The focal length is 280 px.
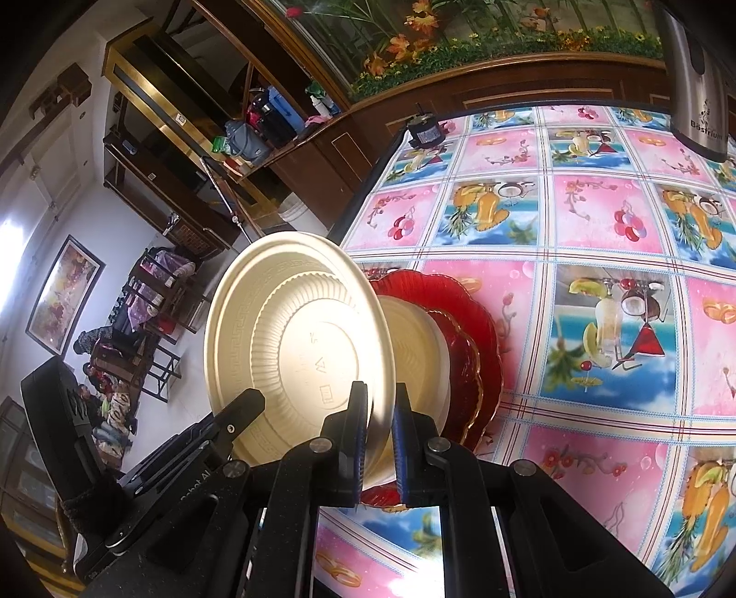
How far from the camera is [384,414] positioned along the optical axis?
0.344 ft

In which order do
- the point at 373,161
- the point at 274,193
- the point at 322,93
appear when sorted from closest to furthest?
1. the point at 322,93
2. the point at 373,161
3. the point at 274,193

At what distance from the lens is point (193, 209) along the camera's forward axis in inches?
113.76

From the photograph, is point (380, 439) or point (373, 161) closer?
point (380, 439)

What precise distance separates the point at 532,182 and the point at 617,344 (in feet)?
0.754

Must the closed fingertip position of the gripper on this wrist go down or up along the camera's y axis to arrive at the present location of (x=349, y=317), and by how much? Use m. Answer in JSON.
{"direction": "up", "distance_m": 0.036}

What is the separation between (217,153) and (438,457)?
220.2 cm

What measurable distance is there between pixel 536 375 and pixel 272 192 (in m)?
2.181

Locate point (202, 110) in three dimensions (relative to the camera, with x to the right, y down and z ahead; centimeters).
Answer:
(-124.8, -148.3, 133.5)

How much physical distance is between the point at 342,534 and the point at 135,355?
315.1 centimetres

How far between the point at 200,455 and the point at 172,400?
2.966 m

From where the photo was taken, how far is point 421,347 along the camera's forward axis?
0.160 meters

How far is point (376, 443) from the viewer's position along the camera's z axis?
10.6 cm

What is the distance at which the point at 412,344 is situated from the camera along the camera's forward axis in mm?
161

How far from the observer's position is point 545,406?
6.99 inches

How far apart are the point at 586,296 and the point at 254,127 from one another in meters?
1.938

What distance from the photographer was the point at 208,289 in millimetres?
2971

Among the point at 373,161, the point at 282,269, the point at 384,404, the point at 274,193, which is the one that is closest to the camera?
the point at 384,404

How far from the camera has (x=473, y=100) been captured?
0.884 m

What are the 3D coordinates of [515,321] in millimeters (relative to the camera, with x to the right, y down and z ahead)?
(121, 4, 225)

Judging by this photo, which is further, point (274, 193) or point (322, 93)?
point (274, 193)

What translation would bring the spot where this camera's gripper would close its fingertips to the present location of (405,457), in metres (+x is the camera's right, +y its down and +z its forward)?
(0.008, 0.005, -0.053)

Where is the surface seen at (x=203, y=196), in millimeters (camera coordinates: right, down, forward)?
(-2410, -1690, 3168)

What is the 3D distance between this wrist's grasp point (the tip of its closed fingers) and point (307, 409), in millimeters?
70

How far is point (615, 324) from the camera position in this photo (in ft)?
0.560

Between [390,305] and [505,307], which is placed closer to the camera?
[390,305]

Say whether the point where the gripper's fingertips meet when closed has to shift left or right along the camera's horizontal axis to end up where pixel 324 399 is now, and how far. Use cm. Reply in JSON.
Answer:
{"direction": "left", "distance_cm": 3.3}
